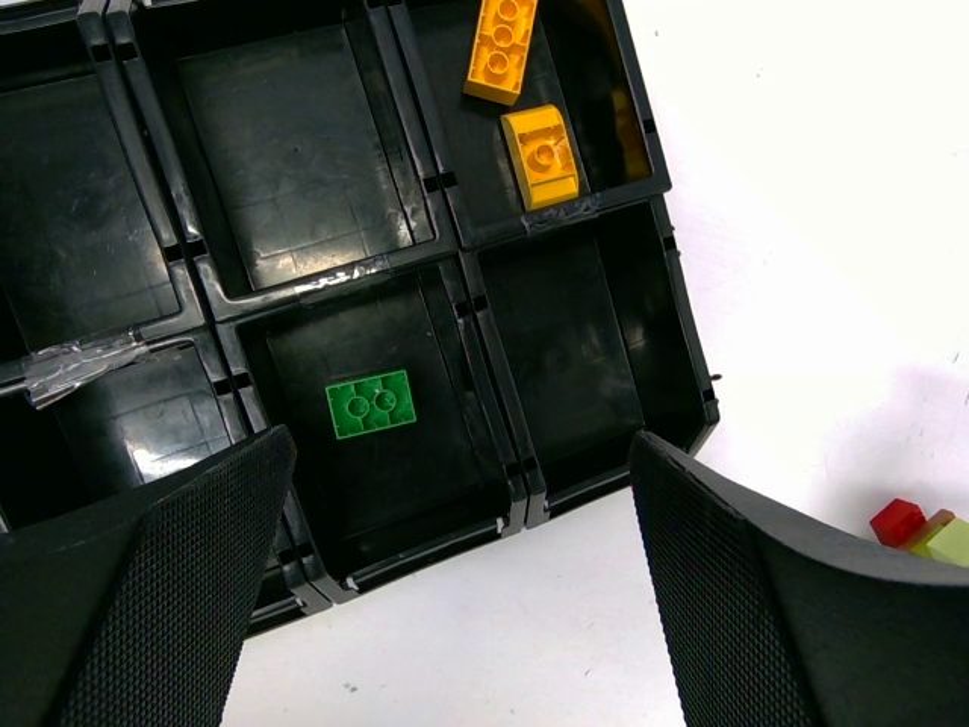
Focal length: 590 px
Splitting the picture with one vertical line so the yellow-green block at pixel 950,546 and the orange lego at pixel 506,21 land on different sides, which side gets the yellow-green block at pixel 950,546: left or right?
Answer:
Right
If I stand where the camera is, which way do I move my hand to go from the yellow-green block at pixel 950,546 to the orange lego at pixel 506,21, right or left?
Answer:
Left
